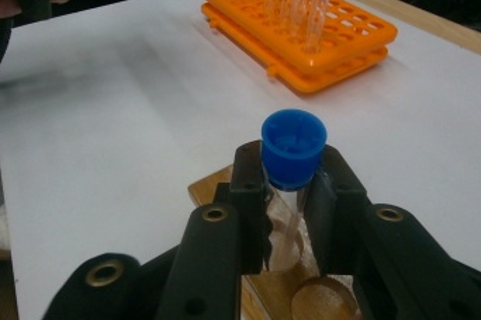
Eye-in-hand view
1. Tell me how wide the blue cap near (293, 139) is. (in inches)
0.6 inches
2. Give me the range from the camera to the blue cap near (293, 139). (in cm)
8.6 centimetres
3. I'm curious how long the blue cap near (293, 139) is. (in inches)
0.9 inches
